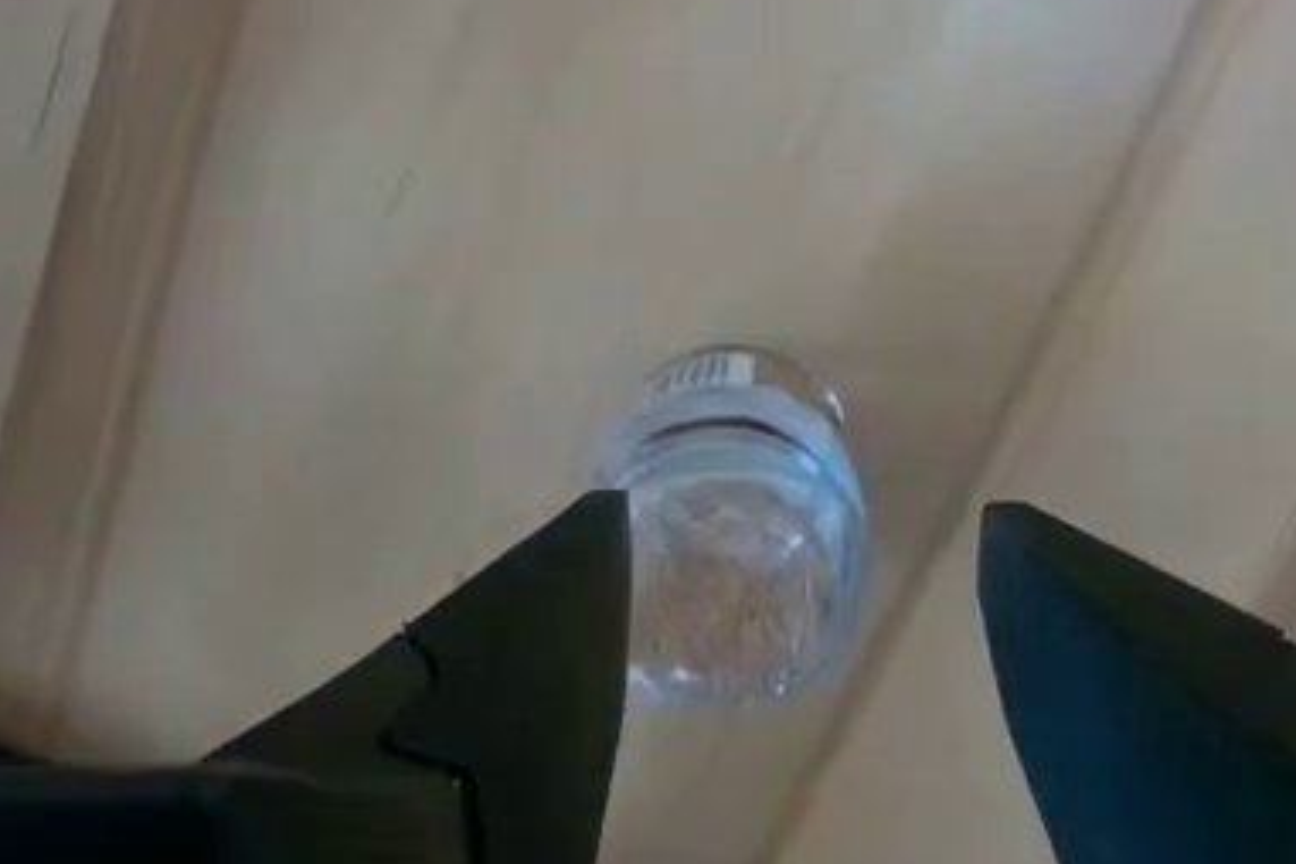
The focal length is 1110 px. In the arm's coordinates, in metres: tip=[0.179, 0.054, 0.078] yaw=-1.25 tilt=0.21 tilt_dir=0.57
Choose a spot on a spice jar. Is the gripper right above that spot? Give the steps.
Spice jar: pixel (733, 627)
Spot straight below the gripper: (798, 444)
Offset right in the picture ≈ -0.009 m
Offset up in the picture ≈ -0.019 m
Picture right, in the arm's axes = (cos(yaw), sin(yaw)) = (cos(-1.25), sin(-1.25)) = (0.315, -0.949)
Picture up, in the arm's axes = (-sin(yaw), cos(yaw)) = (0.949, 0.315)
Move = offset right × picture right + offset up × picture up = -0.009 × (0.315, -0.949) + (-0.019) × (0.949, 0.315) = (-0.021, 0.003) m
Goal = tip + move = (0.179, 0.054) + (-0.021, 0.003) = (0.158, 0.057) m
Distance to move = √((-0.021)² + 0.003²) = 0.021 m
Lined up (within 0.02 m)? 0.021 ≥ 0.02, so no
